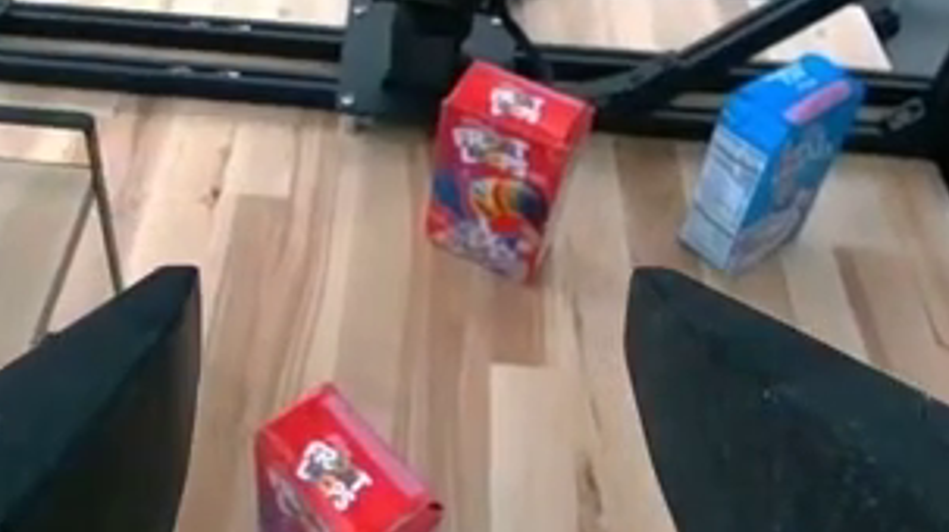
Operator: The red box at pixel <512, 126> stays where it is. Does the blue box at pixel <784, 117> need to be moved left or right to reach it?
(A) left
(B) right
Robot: (A) left
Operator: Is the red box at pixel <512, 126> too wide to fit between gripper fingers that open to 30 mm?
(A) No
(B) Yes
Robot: (B) Yes
